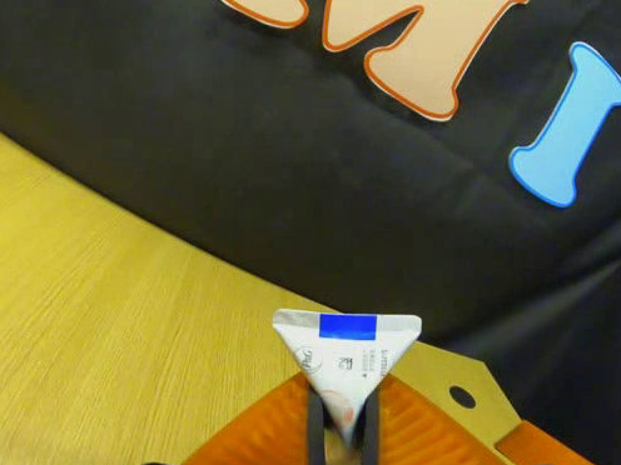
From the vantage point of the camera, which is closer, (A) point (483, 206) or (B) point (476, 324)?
(A) point (483, 206)

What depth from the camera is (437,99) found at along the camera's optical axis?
0.466 metres

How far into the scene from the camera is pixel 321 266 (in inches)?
22.68

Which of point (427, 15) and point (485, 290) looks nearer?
point (427, 15)

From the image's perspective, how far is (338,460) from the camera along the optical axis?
0.091m

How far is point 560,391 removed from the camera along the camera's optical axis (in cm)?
66.6

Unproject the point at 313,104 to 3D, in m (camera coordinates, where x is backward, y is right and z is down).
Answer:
(-0.457, 0.001, -0.174)

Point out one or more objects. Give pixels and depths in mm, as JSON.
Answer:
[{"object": "toothpaste", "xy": [346, 358], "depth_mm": 123}]

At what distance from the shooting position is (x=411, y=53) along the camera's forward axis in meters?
0.434

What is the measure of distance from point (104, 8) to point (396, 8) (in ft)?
1.178

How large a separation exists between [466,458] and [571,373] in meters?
0.812

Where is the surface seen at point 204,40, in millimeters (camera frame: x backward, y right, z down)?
(-405, -129, -249)

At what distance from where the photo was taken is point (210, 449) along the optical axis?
0.088m

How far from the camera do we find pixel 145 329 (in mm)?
352

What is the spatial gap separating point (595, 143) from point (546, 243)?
206 mm

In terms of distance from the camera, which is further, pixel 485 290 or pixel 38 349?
pixel 485 290

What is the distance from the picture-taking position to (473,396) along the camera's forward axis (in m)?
0.536

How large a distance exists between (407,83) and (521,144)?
204mm
